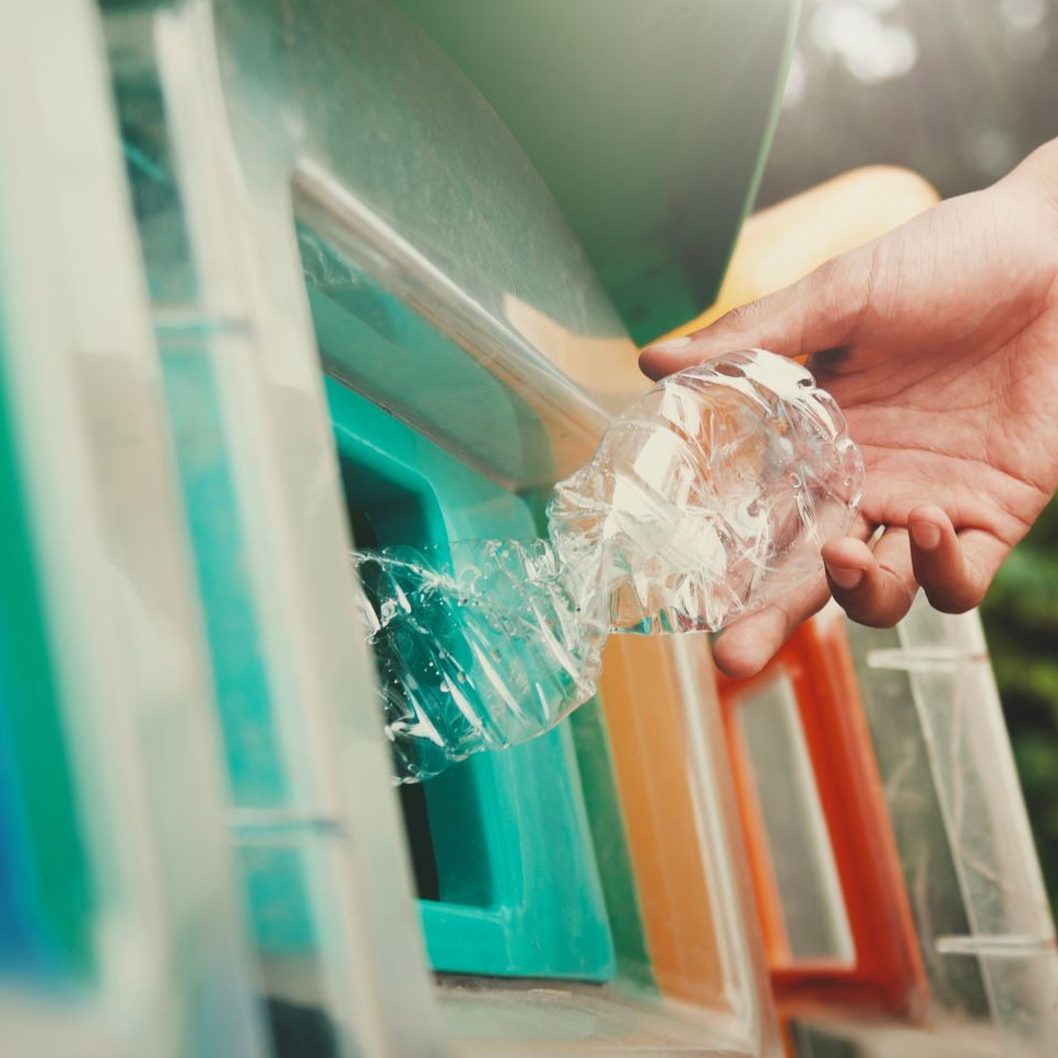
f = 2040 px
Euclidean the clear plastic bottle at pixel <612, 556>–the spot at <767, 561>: 6.9 cm.
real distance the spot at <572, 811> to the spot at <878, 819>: 14.7 cm.
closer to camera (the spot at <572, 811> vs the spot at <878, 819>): The spot at <572, 811>.
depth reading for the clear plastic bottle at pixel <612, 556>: 58.2 cm.
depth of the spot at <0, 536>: 33.9 cm.
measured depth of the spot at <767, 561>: 63.6 cm.
